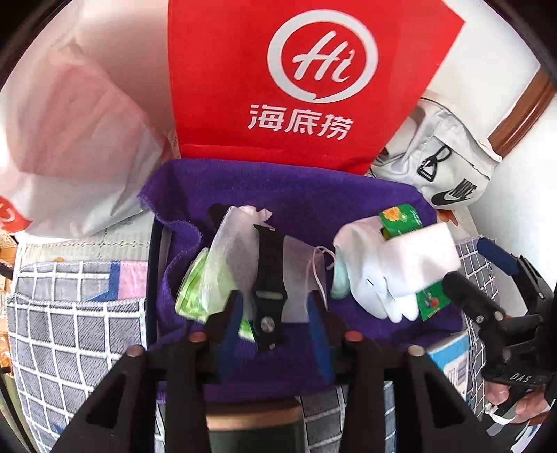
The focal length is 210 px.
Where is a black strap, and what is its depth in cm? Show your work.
Pixel: (268, 275)
Opposite edges: (252, 288), (285, 289)
Apparent size = √((285 - 252)² + (289 - 288)²) = 33 px
True size ≈ 2.6 cm
Depth = focal length × true size / apparent size = 210 × 2.6 / 33 = 16.5 cm
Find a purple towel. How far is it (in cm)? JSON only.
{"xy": [279, 195], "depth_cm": 22.6}
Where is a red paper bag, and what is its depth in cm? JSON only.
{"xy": [296, 80], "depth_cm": 12.9}
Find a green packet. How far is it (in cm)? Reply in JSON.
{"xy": [193, 289], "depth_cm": 15.0}
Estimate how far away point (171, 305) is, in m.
0.146
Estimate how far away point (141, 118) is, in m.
0.141
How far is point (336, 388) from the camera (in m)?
0.166
